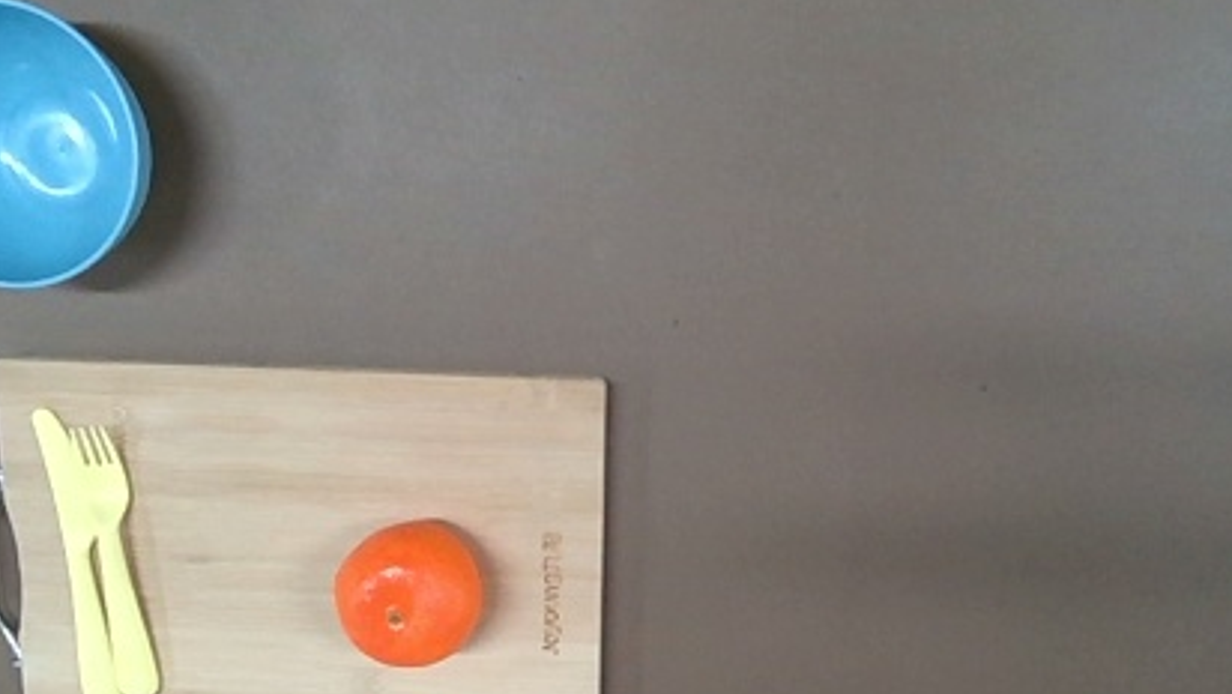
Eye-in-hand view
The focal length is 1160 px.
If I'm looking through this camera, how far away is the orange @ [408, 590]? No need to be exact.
0.58 m.
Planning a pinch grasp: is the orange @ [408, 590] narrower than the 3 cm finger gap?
No.
